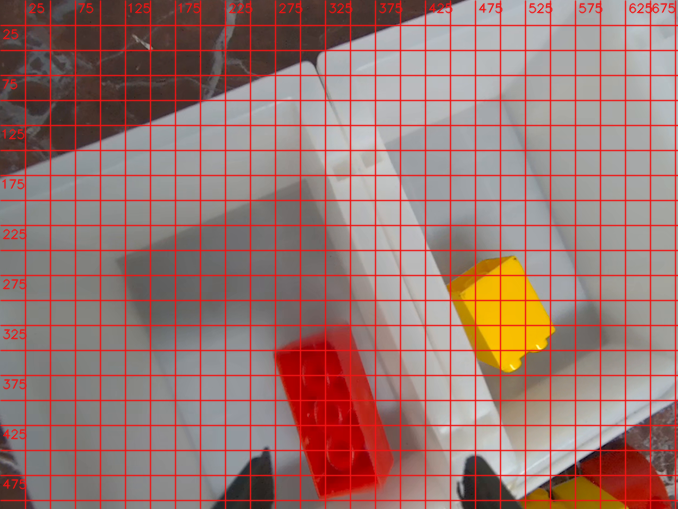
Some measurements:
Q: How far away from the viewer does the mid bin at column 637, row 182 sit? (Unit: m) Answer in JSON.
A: {"estimate_m": 0.144}
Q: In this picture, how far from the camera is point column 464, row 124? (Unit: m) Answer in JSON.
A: {"estimate_m": 0.203}
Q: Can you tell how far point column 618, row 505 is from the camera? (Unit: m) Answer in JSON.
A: {"estimate_m": 0.159}
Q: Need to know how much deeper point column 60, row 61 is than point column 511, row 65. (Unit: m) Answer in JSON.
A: {"estimate_m": 0.029}
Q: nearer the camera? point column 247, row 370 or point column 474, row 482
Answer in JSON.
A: {"estimate": "point column 474, row 482"}
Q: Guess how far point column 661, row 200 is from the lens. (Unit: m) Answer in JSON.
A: {"estimate_m": 0.137}
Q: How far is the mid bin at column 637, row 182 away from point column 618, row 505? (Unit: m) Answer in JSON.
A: {"estimate_m": 0.141}
